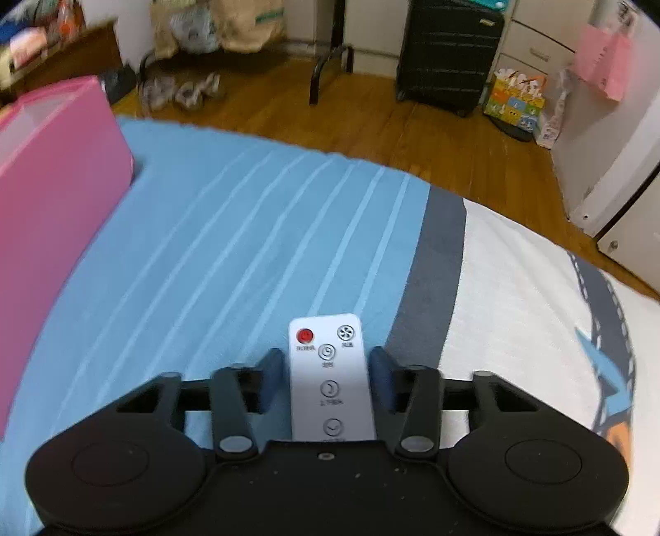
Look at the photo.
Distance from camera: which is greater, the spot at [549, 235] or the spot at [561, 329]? The spot at [549, 235]
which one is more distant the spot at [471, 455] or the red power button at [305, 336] The red power button at [305, 336]
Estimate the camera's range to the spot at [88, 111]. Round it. 0.14m
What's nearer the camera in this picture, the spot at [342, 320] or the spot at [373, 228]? The spot at [342, 320]
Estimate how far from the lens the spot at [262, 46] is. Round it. 0.98m
